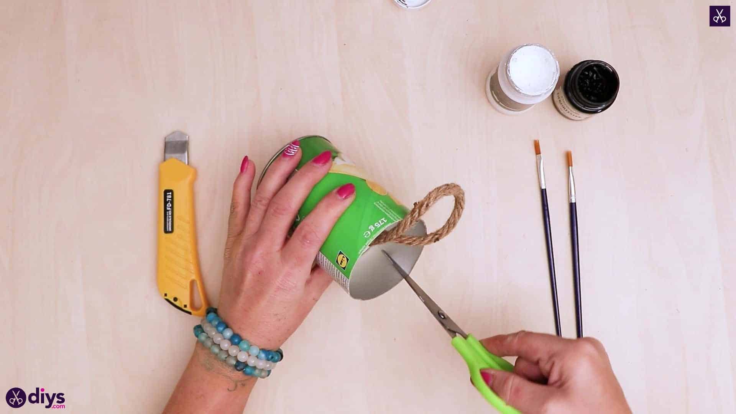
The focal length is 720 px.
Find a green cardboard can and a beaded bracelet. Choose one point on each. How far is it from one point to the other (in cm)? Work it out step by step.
Green cardboard can: pixel (357, 225), depth ≈ 54.3 cm
Beaded bracelet: pixel (235, 347), depth ≈ 59.6 cm
Gap in the image plane ≈ 14.4 cm
Depth gap = 59.6 − 54.3 = 5.3 cm
Straight-line distance = √(gap in the image plane² + depth gap²) = √(14.4² + 5.3²) = 15.3 cm
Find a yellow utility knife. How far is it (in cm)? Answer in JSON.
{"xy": [179, 230], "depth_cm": 64.7}
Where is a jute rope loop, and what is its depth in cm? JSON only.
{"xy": [419, 212], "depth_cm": 53.3}
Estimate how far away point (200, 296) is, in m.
0.648
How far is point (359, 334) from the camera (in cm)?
64.2
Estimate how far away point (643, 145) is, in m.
0.674
